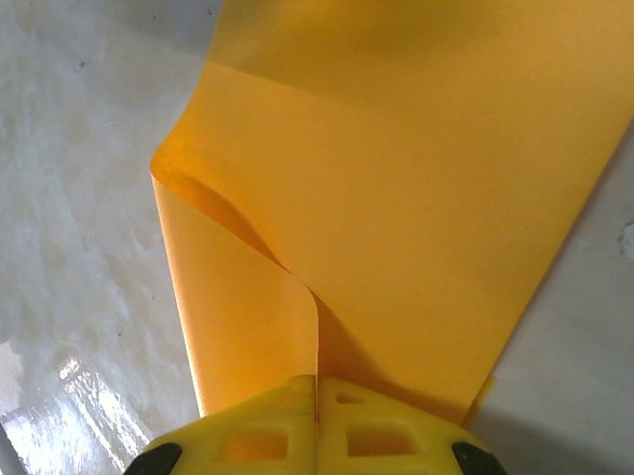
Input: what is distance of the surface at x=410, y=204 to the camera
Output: 0.084 meters.
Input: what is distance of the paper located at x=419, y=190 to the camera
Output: 0.083 meters.
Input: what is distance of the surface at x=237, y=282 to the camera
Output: 0.109 meters.
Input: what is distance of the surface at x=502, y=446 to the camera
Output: 0.076 meters.
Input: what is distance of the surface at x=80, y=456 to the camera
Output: 0.164 meters.
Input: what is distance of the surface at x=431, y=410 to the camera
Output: 0.082 meters.
